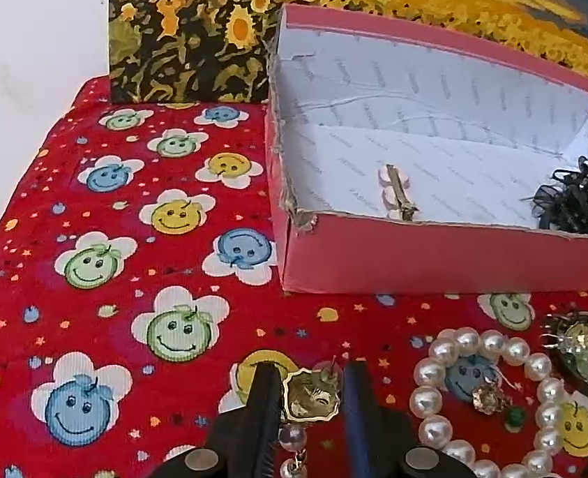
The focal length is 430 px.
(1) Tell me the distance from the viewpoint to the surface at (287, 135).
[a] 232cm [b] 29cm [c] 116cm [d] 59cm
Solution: b
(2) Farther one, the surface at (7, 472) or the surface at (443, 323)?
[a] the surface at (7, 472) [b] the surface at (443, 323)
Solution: b
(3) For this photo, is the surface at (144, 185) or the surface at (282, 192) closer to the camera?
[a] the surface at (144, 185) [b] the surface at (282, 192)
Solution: b
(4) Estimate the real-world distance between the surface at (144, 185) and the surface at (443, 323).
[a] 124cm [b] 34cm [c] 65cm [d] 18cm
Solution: d
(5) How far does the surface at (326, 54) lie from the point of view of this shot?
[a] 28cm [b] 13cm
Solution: a
